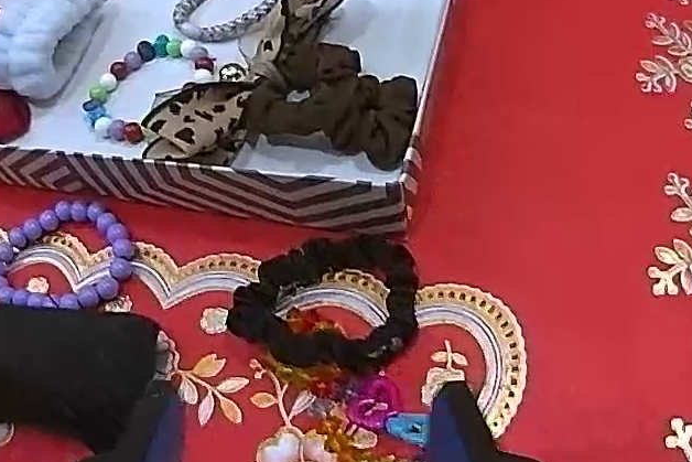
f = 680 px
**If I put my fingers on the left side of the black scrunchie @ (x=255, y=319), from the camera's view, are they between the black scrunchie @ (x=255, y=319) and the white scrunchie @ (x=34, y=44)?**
Yes.

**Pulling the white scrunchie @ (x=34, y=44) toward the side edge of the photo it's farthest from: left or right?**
Right.

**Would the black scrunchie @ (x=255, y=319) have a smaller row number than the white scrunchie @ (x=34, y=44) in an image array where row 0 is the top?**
No.

